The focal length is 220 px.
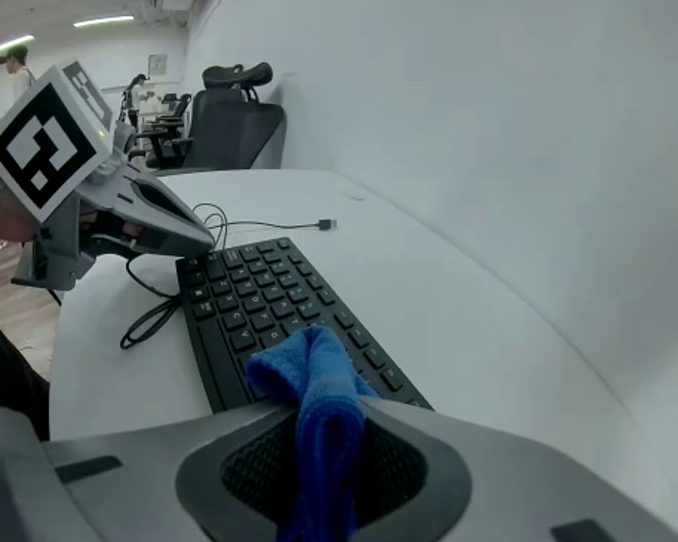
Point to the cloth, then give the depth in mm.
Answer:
(312, 386), 88 mm

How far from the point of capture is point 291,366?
3.99 inches

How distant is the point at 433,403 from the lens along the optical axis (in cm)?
16.4

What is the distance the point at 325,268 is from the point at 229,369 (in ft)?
0.553

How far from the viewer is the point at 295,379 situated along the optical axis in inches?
3.79

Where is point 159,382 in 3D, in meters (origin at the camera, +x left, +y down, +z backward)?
(0.127, 0.078, -0.121)

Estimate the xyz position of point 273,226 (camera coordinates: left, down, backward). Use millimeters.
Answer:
(97, -67, -324)

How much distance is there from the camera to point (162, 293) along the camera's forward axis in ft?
0.574

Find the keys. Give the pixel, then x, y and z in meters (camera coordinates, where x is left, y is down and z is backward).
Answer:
(252,288), at (0.073, 0.015, -0.183)

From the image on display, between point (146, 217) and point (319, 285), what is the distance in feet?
0.525

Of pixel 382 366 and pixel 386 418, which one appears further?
pixel 382 366

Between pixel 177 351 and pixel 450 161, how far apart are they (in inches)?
20.28

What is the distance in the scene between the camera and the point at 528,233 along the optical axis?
31.7 cm

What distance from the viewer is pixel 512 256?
0.346 metres

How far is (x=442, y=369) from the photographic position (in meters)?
0.195

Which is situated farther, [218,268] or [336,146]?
[336,146]

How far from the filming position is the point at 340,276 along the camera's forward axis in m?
0.267

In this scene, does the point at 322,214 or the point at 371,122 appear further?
the point at 371,122

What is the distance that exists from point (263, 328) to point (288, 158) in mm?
844
